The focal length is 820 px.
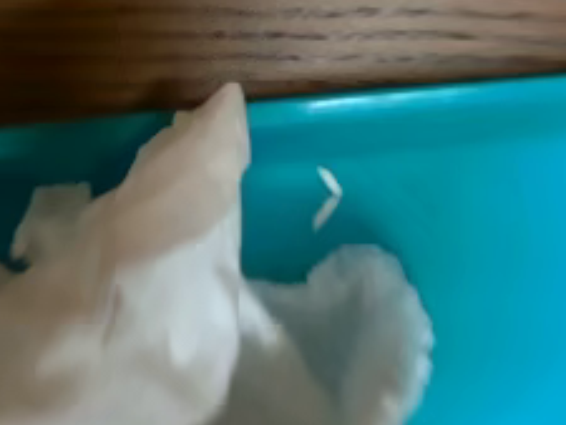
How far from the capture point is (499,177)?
6.05 inches

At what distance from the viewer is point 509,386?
16.7 centimetres

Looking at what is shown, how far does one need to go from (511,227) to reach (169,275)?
73mm

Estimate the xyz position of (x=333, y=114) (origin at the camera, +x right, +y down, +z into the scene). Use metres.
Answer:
(0.009, -0.017, 0.141)

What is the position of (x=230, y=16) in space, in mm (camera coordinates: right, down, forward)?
(-9, -35, 146)

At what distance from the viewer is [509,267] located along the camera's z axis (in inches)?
6.26

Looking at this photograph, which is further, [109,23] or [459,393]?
[459,393]

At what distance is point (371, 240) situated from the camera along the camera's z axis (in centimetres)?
15.5

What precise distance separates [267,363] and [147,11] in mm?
65

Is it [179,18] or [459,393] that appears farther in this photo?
[459,393]

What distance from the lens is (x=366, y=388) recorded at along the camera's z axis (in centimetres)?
13.9

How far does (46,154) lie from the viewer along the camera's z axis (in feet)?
0.452

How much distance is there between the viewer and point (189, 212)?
0.378 ft

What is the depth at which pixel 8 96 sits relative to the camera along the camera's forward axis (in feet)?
0.479

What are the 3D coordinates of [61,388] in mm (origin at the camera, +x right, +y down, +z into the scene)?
(-31, 25, 116)

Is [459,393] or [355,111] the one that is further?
[459,393]

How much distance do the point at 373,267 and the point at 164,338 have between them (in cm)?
4.9

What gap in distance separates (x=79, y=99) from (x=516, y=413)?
107mm

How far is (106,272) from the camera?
0.115 m

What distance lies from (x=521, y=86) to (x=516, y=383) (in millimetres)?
64

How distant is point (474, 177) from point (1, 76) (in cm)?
8.8
